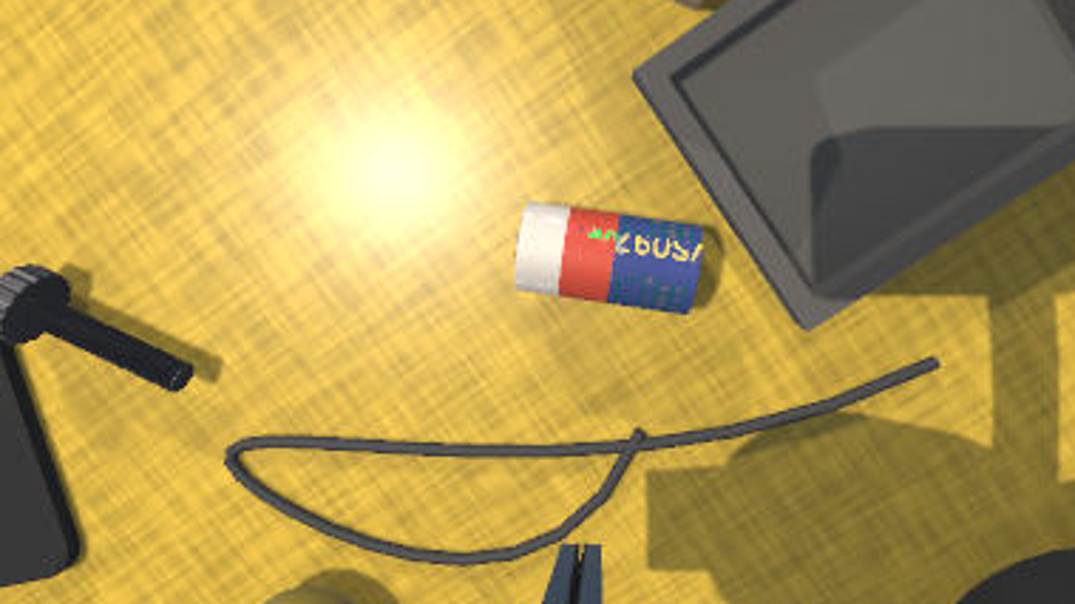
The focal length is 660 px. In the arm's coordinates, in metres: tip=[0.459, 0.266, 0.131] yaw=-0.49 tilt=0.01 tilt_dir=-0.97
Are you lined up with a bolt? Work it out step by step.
Bolt: pixel (41, 307)
Going straight down, the gripper lands at: (589, 461)
Offset right in the image: about -0.163 m
Offset up in the image: about 0.056 m
Image right, in the arm's axes = (cos(yaw), sin(yaw)) = (cos(-0.49), sin(-0.49)) = (0.882, -0.471)
Image up, in the arm's axes = (-sin(yaw), cos(yaw)) = (0.471, 0.882)
Move = offset right * image right + offset up * image up = -0.163 * (0.882, -0.471) + 0.056 * (0.471, 0.882) = (-0.117, 0.126) m
New position = tip + move = (0.459, 0.266) + (-0.117, 0.126) = (0.342, 0.392) m
Length of the move = sqrt((-0.117)^2 + 0.126^2) = 0.172 m
Lined up (within 0.02 m)? 0.172 >= 0.02, so no
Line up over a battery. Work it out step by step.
Battery: pixel (608, 256)
Going straight down, the gripper lands at: (589, 461)
Offset right in the image: about 0.007 m
Offset up in the image: about 0.068 m
Image right, in the arm's axes = (cos(yaw), sin(yaw)) = (cos(-0.49), sin(-0.49)) = (0.882, -0.471)
Image up, in the arm's axes = (-sin(yaw), cos(yaw)) = (0.471, 0.882)
Move = offset right * image right + offset up * image up = 0.007 * (0.882, -0.471) + 0.068 * (0.471, 0.882) = (0.038, 0.057) m
New position = tip + move = (0.459, 0.266) + (0.038, 0.057) = (0.497, 0.323) m
Length of the move = sqrt(0.038^2 + 0.057^2) = 0.069 m
Lined up before the move (within 0.02 m)? 0.069 >= 0.02, so no
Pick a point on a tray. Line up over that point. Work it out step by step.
Tray: pixel (903, 75)
Going straight down, the gripper lands at: (589, 461)
Offset right in the image: about 0.093 m
Offset up in the image: about 0.117 m
Image right, in the arm's axes = (cos(yaw), sin(yaw)) = (cos(-0.49), sin(-0.49)) = (0.882, -0.471)
Image up, in the arm's axes = (-sin(yaw), cos(yaw)) = (0.471, 0.882)
Move = offset right * image right + offset up * image up = 0.093 * (0.882, -0.471) + 0.117 * (0.471, 0.882) = (0.137, 0.059) m
New position = tip + move = (0.459, 0.266) + (0.137, 0.059) = (0.596, 0.325) m
Length of the move = sqrt(0.137^2 + 0.059^2) = 0.149 m
Lined up before the move (within 0.02 m)? 0.149 >= 0.02, so no
